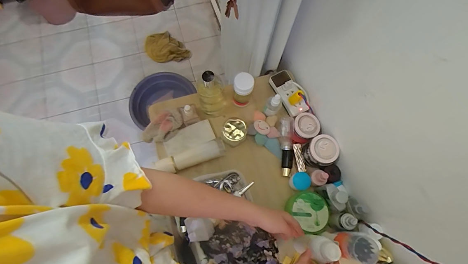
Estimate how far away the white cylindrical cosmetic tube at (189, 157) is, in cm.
64.2
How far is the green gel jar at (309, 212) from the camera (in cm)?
61.3
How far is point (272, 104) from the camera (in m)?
0.626
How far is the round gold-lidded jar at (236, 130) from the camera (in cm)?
65.1
